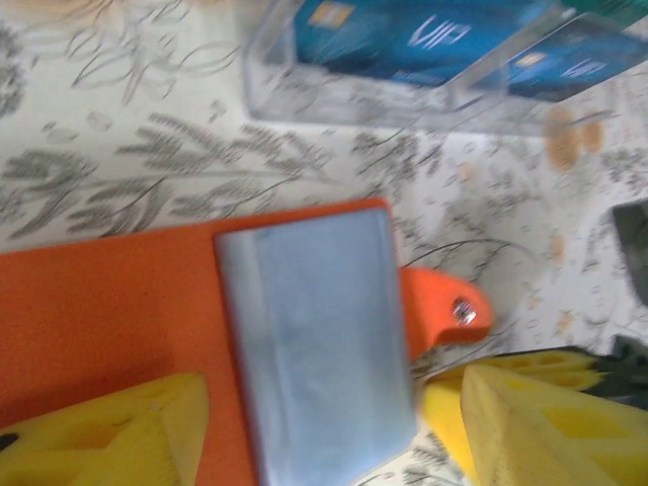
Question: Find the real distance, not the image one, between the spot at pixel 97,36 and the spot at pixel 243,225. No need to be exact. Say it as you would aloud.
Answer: Seven centimetres.

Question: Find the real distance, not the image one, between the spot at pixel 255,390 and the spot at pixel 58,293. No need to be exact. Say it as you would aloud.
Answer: Six centimetres.

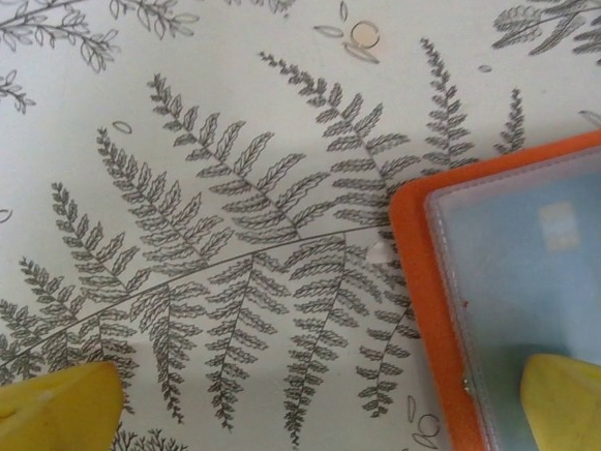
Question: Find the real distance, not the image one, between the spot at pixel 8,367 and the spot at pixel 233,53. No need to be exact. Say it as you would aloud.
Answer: Ten centimetres.

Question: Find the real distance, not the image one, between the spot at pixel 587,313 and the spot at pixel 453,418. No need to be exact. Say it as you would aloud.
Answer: Four centimetres.

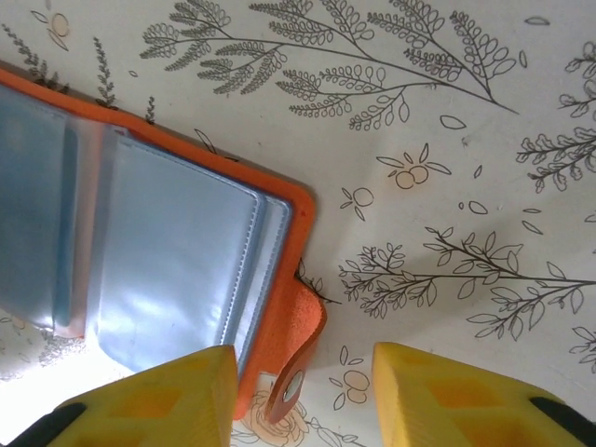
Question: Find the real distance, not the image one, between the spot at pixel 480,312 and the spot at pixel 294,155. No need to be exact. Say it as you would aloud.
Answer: Seven centimetres.

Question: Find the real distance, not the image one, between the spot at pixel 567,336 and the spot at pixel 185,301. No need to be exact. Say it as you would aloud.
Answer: Twelve centimetres.

